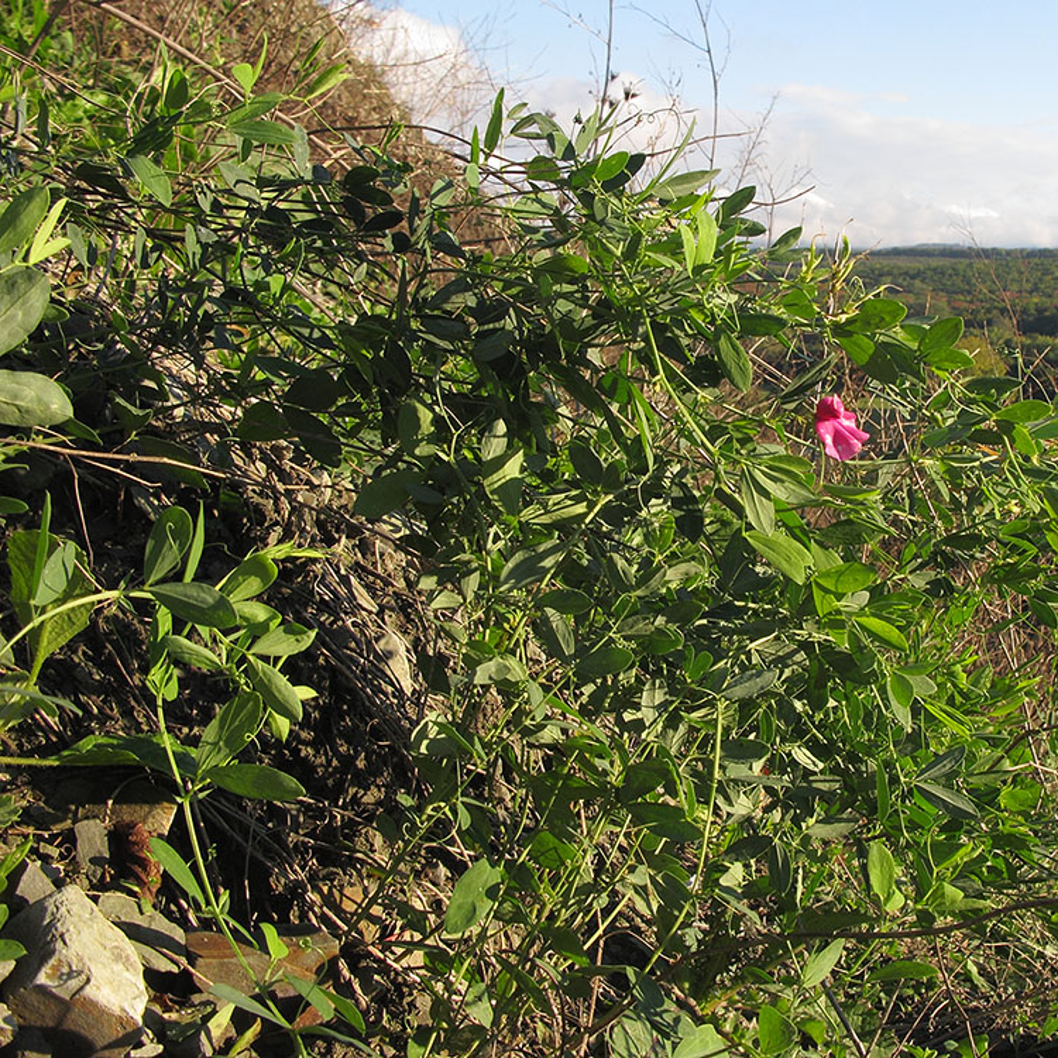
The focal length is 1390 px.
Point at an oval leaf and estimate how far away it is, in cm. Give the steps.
Pixel: (257, 782)
Endpoints: (206, 773), (302, 790)
Apparent span = √((302 - 206)² + (790 - 773)²) = 97 px
Actual span ≈ 4.8 cm
Depth = focal length × actual span / apparent span = 1390 × 4.8 / 97 = 68.8 cm
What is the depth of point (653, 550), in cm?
83.5
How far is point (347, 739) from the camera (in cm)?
100.3
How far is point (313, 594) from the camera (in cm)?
100.6
